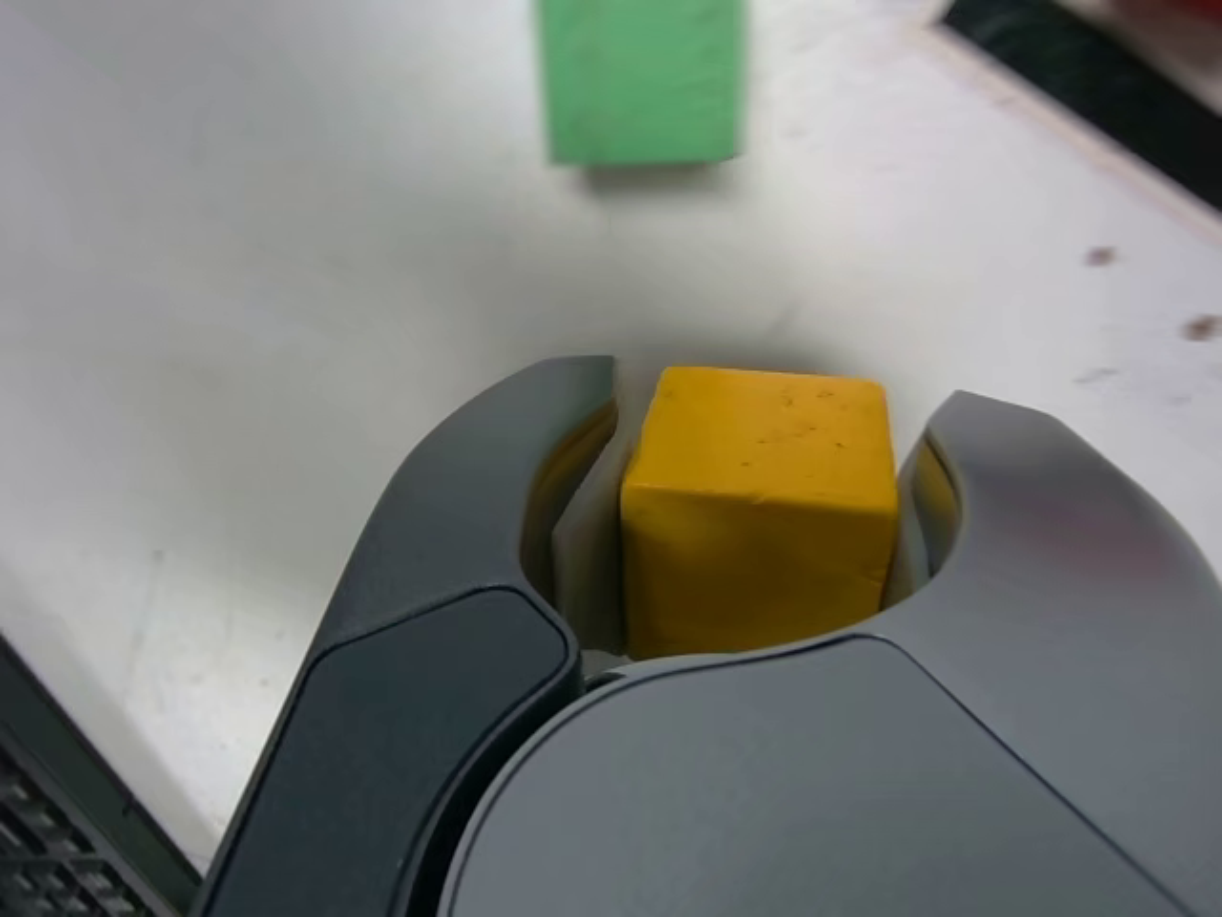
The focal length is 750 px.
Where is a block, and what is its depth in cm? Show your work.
Position in the image: (642, 75)
Edges: (545, 83), (741, 83)
Size in the image = 741 - 545 = 196 px
Physical size ≈ 3.8 cm
Distance from the camera = focal length * physical size / size in the image = 750 * 3.8 / 196 = 14.5 cm
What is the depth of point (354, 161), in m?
0.192
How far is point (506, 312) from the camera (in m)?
0.210
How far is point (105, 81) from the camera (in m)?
0.186
